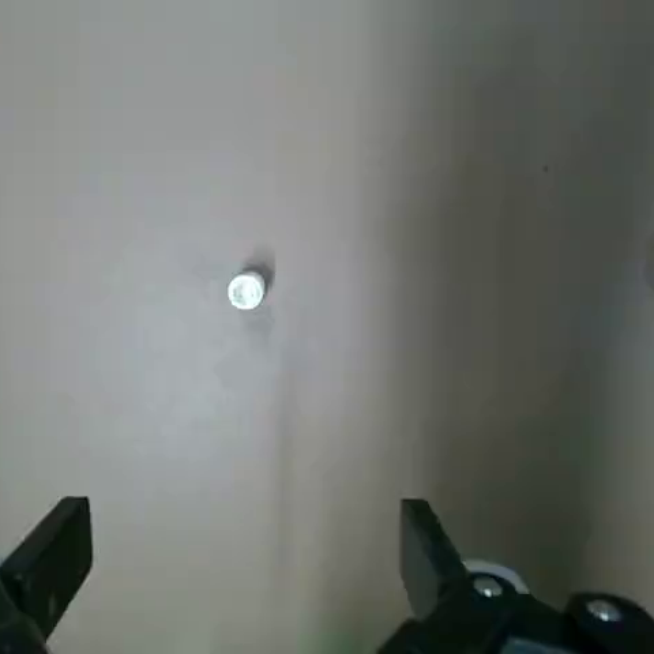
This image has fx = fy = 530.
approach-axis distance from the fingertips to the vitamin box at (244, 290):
36.3 centimetres
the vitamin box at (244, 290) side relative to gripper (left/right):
left
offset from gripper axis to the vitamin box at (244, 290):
left by 3.0 centimetres, up by 4.7 centimetres
